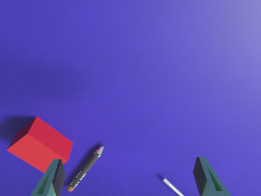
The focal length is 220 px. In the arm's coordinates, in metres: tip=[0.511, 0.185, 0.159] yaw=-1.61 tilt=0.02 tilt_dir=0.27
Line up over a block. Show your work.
Block: at (40, 145)
Going straight down, the gripper lands at: (129, 89)
Gap right in the image ~ -0.079 m
Gap up in the image ~ -0.041 m
Image right, in the arm's axes = (cos(yaw), sin(yaw)) = (cos(-1.61), sin(-1.61)) = (-0.039, -0.999)
Image up, in the arm's axes = (-sin(yaw), cos(yaw)) = (0.999, -0.039)
Move = gap right * image right + gap up * image up = -0.079 * (-0.039, -0.999) + (-0.041) * (0.999, -0.039) = (-0.038, 0.081) m
Goal = tip + move = (0.511, 0.185) + (-0.038, 0.081) = (0.473, 0.266) m
Distance to move = sqrt((-0.038)**2 + 0.081**2) = 0.089 m
Already lined up (within 0.02 m)? 0.089 >= 0.02, so no
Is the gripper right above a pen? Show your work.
Pen: at (85, 168)
Going straight down, the gripper lands at: (129, 89)
Gap right in the image ~ -0.048 m
Gap up in the image ~ -0.093 m
Image right, in the arm's axes = (cos(yaw), sin(yaw)) = (cos(-1.61), sin(-1.61)) = (-0.039, -0.999)
Image up, in the arm's axes = (-sin(yaw), cos(yaw)) = (0.999, -0.039)
Move = gap right * image right + gap up * image up = -0.048 * (-0.039, -0.999) + (-0.093) * (0.999, -0.039) = (-0.091, 0.052) m
Goal = tip + move = (0.511, 0.185) + (-0.091, 0.052) = (0.420, 0.237) m
Distance to move = sqrt((-0.091)**2 + 0.052**2) = 0.105 m
Lined up (within 0.02 m)? 0.105 >= 0.02, so no
